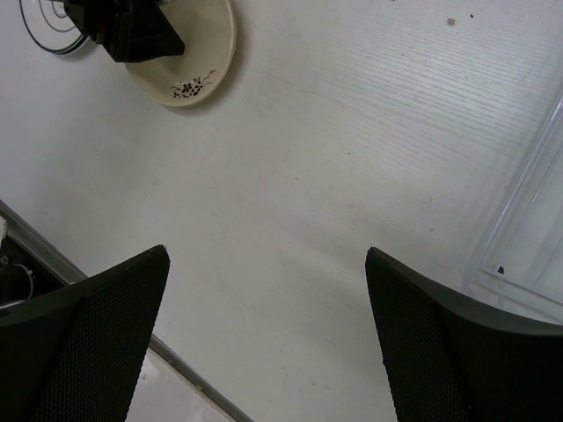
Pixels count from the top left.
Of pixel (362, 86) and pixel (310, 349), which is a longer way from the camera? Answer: pixel (310, 349)
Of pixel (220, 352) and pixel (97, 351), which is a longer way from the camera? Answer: pixel (220, 352)
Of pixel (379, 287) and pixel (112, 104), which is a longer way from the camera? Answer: pixel (112, 104)
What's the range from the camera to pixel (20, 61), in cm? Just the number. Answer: 56.2
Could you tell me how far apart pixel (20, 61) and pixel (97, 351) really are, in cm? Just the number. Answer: 67.2
